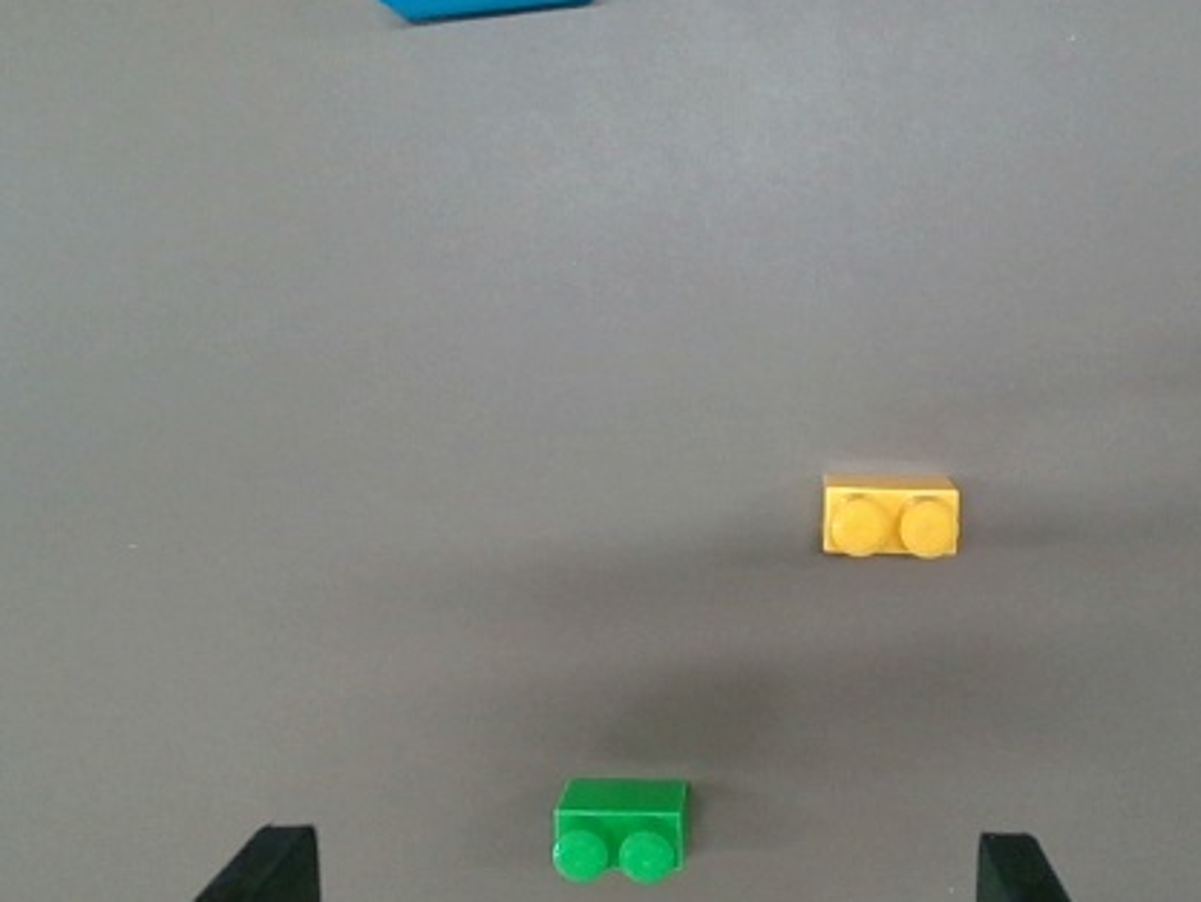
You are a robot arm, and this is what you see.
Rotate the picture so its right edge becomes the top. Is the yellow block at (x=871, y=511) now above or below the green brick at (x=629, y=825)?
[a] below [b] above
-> b
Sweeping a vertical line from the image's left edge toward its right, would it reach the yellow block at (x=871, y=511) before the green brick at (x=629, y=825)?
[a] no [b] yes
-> a
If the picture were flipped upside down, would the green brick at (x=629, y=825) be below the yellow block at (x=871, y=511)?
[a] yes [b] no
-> b
